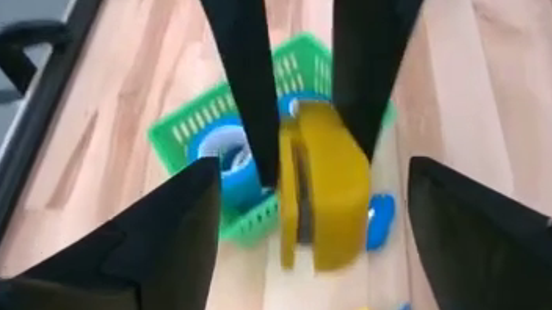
How far does the camera sit from the yellow stapler @ [322, 157]? (in millimetres) A rough figure will do.
97
How far up or down in the gripper frame must the TCP shift to be aligned with the yellow stapler @ [322, 157]? (in millimetres) A rough figure will do.
10 up
